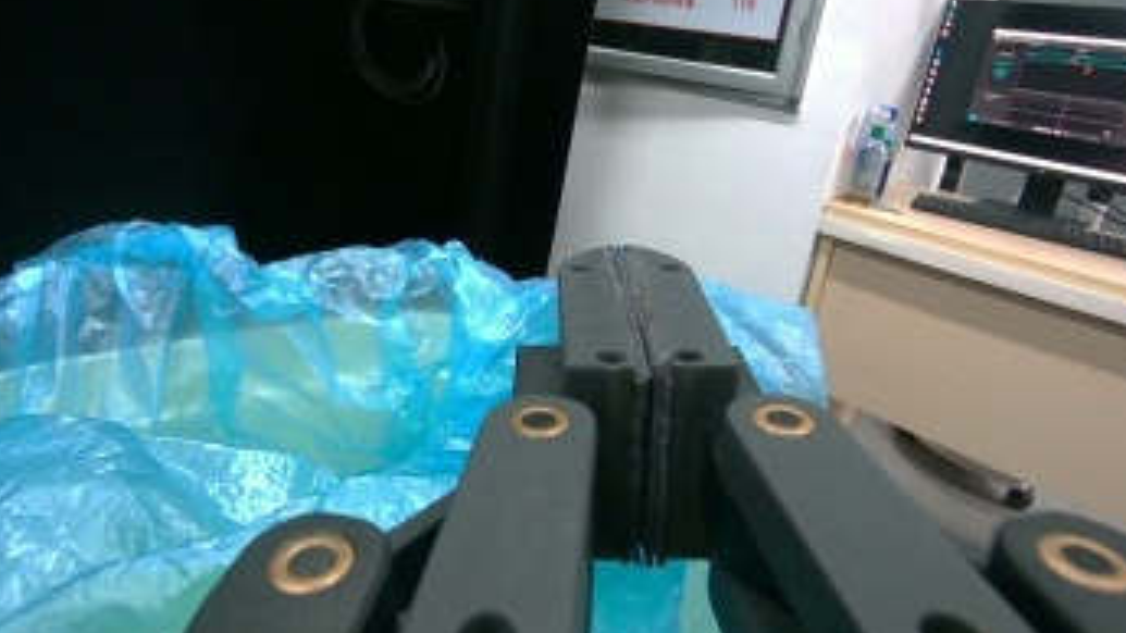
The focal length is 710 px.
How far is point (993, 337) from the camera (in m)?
1.312
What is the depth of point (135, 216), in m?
1.285
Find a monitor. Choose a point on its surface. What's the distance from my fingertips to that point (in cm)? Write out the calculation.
Where the fingertips would meet: at (615, 302), depth ≈ 11.2 cm
Monitor: at (1088, 92), depth ≈ 147.2 cm
Ahead = object depth - fingertip depth = 147.2 - 11.2 = 136.0 cm
Right of the fingertips ≈ 109.9 cm
Down from the fingertips ≈ -35.8 cm
Distance = sqrt(ahead^2 + right^2 + down^2) = sqrt(136.0^2 + 109.9^2 + (-35.8)^2) = 178.5 cm
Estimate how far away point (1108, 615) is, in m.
0.049
